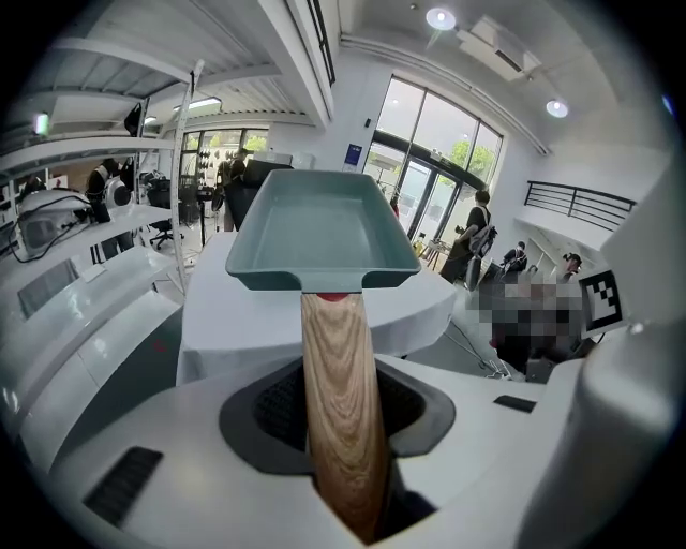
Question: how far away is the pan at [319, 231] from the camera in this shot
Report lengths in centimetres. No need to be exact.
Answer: 16 centimetres.

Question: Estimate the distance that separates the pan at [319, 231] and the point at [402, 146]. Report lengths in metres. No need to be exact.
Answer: 4.48 metres.

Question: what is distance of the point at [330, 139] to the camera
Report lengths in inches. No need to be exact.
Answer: 117 inches.

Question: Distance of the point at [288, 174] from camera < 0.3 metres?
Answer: Yes.

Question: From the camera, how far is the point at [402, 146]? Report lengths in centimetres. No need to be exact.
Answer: 312 centimetres.

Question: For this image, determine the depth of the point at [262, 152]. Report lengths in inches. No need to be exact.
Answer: 109 inches.

